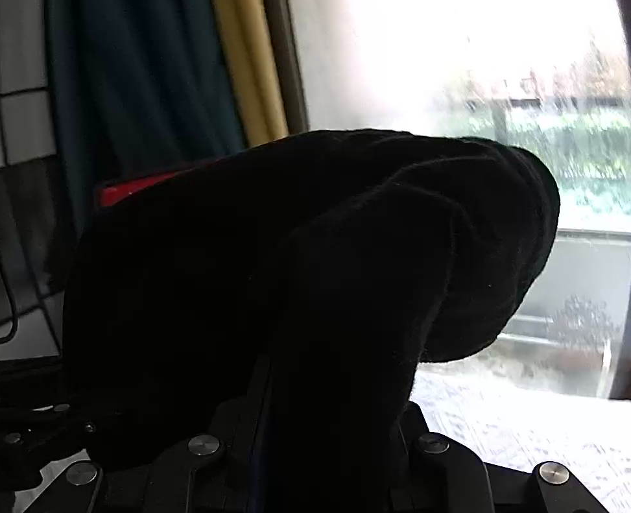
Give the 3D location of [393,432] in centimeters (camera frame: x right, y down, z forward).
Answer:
(1.6, 3.6, 7.5)

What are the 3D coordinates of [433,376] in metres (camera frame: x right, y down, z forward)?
(0.157, 0.159, 0.499)

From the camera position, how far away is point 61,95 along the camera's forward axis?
1.789ft

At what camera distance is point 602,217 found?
39.2 centimetres

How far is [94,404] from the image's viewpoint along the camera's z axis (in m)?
0.12

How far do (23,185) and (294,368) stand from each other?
0.67m

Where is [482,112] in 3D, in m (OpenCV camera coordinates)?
(0.196, -0.171, 0.421)

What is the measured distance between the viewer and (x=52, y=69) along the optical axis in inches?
20.75

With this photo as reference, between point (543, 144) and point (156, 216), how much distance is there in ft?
1.42

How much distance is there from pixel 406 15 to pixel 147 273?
447 millimetres

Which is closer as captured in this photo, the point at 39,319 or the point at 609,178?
the point at 609,178

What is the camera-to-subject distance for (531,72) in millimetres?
373

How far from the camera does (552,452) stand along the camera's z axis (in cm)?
32.1

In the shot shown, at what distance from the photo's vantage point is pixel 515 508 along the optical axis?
0.196 feet

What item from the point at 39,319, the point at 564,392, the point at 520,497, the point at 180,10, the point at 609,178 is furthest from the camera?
the point at 39,319

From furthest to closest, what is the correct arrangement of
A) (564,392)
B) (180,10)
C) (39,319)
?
(39,319) > (564,392) > (180,10)

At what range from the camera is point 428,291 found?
8.6 centimetres

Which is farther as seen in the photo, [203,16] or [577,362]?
[577,362]

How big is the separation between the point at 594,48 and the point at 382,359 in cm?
46.1

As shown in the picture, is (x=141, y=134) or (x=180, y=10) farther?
(x=141, y=134)

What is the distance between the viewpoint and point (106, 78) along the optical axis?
1.927 ft

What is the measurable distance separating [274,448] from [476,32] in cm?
47.3

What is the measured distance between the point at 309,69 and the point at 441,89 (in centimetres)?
18.0
